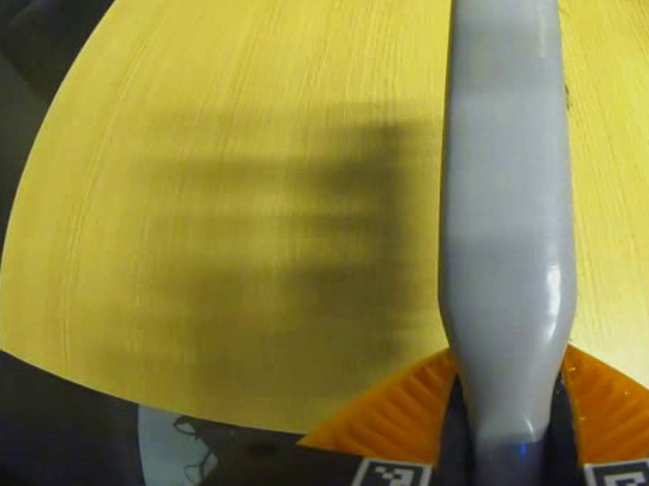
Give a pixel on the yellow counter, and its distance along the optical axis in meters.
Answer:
[243,194], 0.284 meters

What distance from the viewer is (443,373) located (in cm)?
13.0

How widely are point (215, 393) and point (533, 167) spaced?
227 mm

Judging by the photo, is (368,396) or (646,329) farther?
(646,329)

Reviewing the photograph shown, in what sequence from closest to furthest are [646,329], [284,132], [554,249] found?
[554,249] → [646,329] → [284,132]

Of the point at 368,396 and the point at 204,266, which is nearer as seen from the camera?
the point at 368,396

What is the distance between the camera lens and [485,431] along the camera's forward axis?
10.1cm

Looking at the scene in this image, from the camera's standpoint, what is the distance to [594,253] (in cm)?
22.8

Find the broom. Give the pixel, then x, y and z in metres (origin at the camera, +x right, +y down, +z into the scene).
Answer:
(506, 181), at (0.044, -0.017, 0.103)

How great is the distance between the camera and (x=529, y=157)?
10.1cm

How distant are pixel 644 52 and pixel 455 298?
320mm

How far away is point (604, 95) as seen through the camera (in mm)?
255

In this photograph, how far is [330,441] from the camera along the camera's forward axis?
0.337 feet

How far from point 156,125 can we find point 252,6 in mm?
144

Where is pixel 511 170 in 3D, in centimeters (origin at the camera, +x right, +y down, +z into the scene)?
(4.6, -2.0, 10.3)

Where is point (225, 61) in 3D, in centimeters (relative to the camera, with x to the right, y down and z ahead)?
(-8.7, -15.0, 32.5)

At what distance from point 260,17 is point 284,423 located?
1.091 feet

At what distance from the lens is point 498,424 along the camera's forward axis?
100mm

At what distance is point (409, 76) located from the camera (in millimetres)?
287
